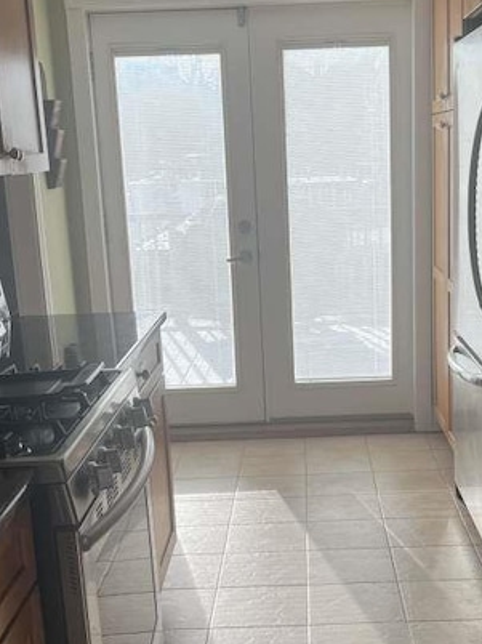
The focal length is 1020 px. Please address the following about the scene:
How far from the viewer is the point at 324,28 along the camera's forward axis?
15.6 ft

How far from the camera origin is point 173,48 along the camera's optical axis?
15.8ft

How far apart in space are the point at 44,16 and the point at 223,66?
32.3 inches

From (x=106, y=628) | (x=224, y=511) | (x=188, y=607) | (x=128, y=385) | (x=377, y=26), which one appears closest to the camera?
(x=106, y=628)

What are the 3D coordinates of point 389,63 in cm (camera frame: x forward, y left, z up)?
(476, -69, 119)

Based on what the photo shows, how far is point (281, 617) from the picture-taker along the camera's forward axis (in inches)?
121

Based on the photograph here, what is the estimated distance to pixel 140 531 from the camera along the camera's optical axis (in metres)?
2.27

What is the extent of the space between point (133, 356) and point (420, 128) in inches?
96.3

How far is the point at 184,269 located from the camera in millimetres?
4980

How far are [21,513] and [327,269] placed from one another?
11.1ft

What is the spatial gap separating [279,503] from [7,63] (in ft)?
6.64

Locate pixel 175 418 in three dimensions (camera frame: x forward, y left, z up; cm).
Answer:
(512, 33, -49)

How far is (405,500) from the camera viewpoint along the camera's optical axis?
13.1 ft

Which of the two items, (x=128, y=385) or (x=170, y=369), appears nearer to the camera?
(x=128, y=385)

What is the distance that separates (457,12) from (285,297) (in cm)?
158

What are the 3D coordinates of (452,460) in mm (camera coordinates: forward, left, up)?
(4462, -943, -618)

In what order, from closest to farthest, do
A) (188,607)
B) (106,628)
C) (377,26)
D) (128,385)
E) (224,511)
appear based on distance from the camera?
1. (106,628)
2. (128,385)
3. (188,607)
4. (224,511)
5. (377,26)

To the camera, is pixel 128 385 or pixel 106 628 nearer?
pixel 106 628

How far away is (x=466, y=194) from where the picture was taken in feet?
11.3

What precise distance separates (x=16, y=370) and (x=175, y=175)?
2385 millimetres

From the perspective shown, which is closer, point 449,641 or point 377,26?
point 449,641

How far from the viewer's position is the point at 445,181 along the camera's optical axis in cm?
419

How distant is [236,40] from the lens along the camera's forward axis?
4.79 meters
